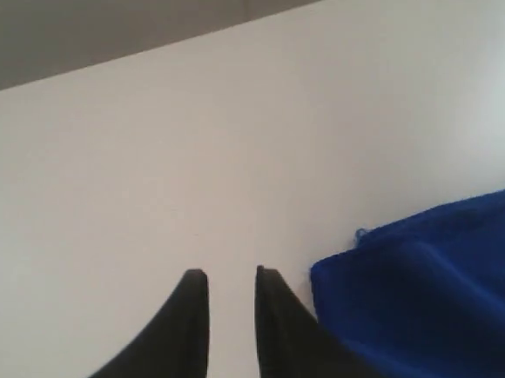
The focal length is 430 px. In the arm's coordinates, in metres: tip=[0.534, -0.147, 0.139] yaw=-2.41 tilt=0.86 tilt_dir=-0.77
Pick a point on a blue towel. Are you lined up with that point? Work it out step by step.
Blue towel: pixel (413, 300)
Going straight down, the gripper lands at: (246, 359)
Offset right in the image ≈ 0.089 m
Offset up in the image ≈ 0.027 m
Image right, in the arm's axes = (cos(yaw), sin(yaw)) = (cos(-2.41), sin(-2.41)) = (-0.744, -0.668)
Image up, in the arm's axes = (-sin(yaw), cos(yaw)) = (0.668, -0.744)
Move = offset right * image right + offset up * image up = 0.089 * (-0.744, -0.668) + 0.027 * (0.668, -0.744) = (-0.048, -0.080) m
Target = tip + move = (0.534, -0.147) + (-0.048, -0.080) = (0.486, -0.227) m
Length of the move = sqrt((-0.048)^2 + (-0.080)^2) = 0.093 m
Lined up (within 0.02 m)? 0.093 >= 0.02, so no
